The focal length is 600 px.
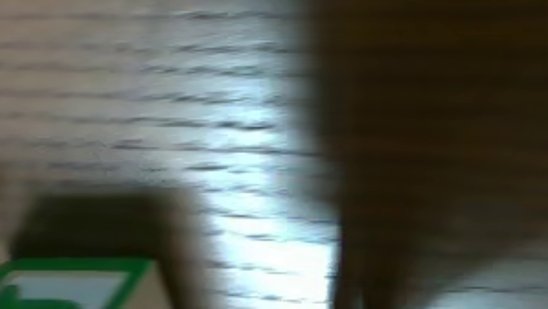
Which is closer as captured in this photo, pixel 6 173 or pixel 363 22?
pixel 363 22

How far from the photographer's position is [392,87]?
7.7cm

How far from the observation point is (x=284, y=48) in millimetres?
79

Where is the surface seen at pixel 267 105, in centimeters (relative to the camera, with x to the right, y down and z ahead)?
(-0.1, -0.7, 8.3)

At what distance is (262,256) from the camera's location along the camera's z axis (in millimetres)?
95

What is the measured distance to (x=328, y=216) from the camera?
8.8cm

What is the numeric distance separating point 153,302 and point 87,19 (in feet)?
0.15

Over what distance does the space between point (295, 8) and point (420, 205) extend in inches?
1.28

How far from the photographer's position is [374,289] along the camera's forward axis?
0.304 feet

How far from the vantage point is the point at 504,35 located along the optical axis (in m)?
0.07

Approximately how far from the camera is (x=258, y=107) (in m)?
0.08

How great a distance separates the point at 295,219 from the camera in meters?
0.09

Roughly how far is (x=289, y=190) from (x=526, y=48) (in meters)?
0.04

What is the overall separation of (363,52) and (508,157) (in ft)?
0.08

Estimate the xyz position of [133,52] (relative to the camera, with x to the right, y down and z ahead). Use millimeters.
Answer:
(-19, -14, 85)

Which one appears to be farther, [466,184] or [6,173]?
[6,173]

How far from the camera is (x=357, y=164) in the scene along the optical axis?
83 mm

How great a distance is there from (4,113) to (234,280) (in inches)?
1.72

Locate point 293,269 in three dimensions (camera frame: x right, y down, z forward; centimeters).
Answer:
(0.3, 1.8, 9.5)
